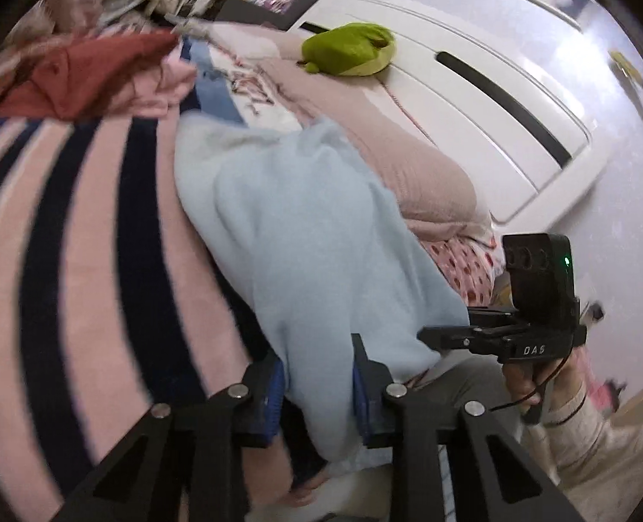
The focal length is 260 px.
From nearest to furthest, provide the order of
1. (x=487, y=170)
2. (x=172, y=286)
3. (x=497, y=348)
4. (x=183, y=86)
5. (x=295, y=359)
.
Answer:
(x=295, y=359) → (x=172, y=286) → (x=497, y=348) → (x=183, y=86) → (x=487, y=170)

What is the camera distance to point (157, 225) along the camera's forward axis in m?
0.139

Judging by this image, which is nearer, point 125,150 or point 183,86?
point 125,150

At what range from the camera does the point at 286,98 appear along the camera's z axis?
1.540ft

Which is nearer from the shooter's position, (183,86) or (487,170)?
(183,86)

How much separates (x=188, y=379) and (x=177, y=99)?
0.339 m

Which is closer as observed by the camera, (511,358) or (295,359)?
(295,359)

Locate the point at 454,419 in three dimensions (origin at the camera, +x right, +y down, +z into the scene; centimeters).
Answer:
(4.1, 4.8, 6.2)

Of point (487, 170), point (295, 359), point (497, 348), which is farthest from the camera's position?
point (487, 170)

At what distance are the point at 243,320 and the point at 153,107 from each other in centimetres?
25.3

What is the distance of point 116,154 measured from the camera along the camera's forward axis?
14.8cm

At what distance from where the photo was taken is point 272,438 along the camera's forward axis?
0.211ft

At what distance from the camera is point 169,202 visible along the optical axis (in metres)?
0.155

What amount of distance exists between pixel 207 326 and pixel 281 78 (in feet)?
1.961

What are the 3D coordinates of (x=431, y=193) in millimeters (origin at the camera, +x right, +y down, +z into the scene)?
(155, -97, 337)

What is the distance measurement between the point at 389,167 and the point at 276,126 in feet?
0.620

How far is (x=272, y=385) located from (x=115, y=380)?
68 millimetres

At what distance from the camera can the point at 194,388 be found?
0.095 meters

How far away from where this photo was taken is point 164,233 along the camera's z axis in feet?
0.455

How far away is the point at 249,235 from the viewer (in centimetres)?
12.7

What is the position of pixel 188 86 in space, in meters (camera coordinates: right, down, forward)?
(-0.188, -0.255, 0.278)

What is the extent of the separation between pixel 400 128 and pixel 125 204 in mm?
562

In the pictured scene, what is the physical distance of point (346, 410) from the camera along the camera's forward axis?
0.301 ft
